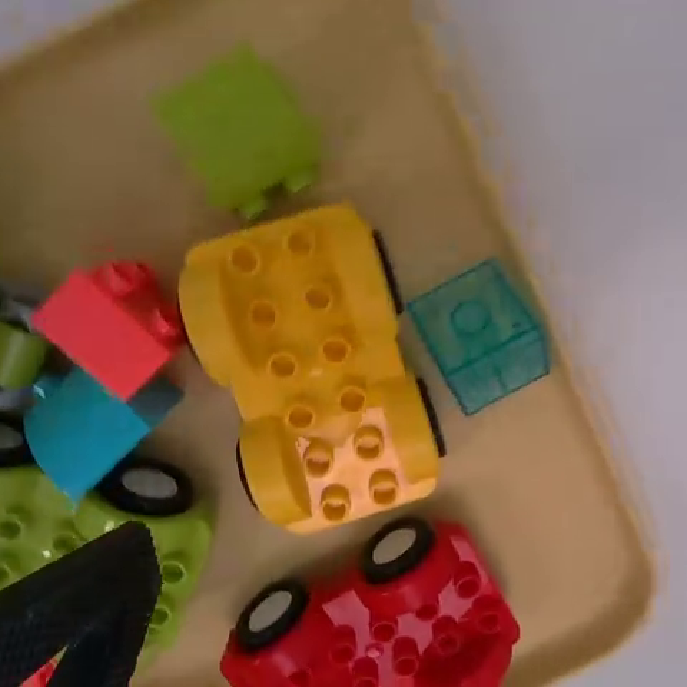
If the teal translucent brick at (483, 334) were nudged toward the picture's centre line, which way would it travel, left or right? left
Hit the teal translucent brick at (483, 334) from its left side, as seen in the image: would it move toward the picture's middle? no
If this photo were mirrored left to right, would the blue brick at (90, 431) end up on the right half? yes
Seen from in front of a backlit sign showing this photo, does the green brick at (242, 126) appear to the right or left of the red brick at (105, 325)? right
Reading the scene right to left like a line of text, which comes first, the red brick at (105, 325) or the green brick at (242, 126)? the green brick
